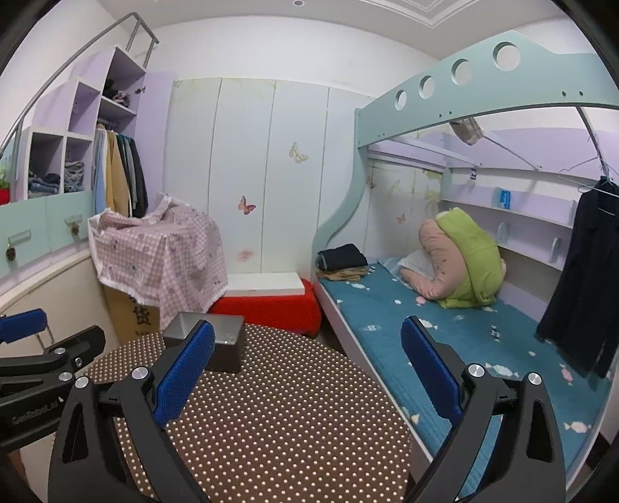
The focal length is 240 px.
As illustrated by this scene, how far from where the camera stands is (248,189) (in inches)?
63.59

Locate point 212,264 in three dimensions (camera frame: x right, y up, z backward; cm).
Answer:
(-58.0, -4.4, -142.5)

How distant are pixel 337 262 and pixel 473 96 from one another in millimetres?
1274

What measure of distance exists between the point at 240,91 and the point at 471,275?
195.5cm

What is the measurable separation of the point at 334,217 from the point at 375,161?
1.847ft

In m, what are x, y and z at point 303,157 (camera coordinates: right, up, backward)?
(-0.013, 0.717, -1.622)

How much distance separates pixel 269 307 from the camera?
1490mm

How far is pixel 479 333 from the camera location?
3.115ft

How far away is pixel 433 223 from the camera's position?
1452 mm

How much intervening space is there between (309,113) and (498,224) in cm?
157.5

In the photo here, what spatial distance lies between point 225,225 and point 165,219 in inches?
17.63

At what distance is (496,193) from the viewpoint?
123.5 centimetres

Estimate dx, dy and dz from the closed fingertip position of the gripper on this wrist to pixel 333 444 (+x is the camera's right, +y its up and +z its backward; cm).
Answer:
(3.7, -21.9, -12.3)

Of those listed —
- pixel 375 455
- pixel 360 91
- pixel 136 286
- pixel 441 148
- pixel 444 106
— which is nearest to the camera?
pixel 375 455

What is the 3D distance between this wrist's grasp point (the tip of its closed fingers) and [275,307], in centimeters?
141.0

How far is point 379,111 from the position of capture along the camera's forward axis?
4.031 ft

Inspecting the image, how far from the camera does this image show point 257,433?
10.48 inches

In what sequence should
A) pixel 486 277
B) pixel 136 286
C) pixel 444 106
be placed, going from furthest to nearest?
pixel 486 277 > pixel 136 286 > pixel 444 106

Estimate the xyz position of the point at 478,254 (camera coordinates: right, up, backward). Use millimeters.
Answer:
(1042, 20, -1166)

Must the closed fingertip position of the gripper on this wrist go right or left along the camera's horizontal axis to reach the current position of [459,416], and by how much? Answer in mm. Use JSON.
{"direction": "right", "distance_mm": 48}

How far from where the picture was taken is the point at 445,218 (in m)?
1.389

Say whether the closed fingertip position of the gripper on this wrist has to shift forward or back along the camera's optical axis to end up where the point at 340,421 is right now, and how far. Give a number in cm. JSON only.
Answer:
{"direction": "forward", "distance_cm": 16.3}

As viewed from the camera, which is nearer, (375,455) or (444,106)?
(375,455)

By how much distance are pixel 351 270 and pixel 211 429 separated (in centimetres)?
144.4

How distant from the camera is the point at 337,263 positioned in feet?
5.214

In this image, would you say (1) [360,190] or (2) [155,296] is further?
(1) [360,190]

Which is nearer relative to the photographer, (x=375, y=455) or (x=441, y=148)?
(x=375, y=455)
